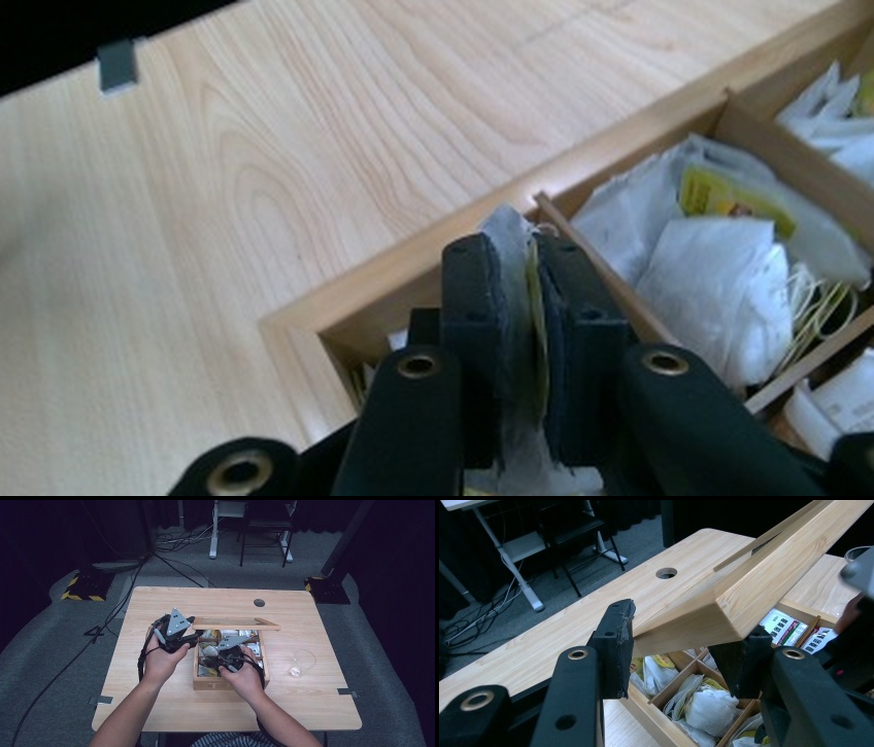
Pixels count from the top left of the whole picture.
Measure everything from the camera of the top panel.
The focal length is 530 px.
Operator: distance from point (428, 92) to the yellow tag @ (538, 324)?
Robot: 216 mm
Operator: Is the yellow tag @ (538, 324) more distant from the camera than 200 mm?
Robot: no
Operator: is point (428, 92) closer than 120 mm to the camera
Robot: no
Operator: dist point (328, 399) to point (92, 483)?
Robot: 132 mm
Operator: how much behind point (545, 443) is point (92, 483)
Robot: 107 mm
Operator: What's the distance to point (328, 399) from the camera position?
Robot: 122 mm
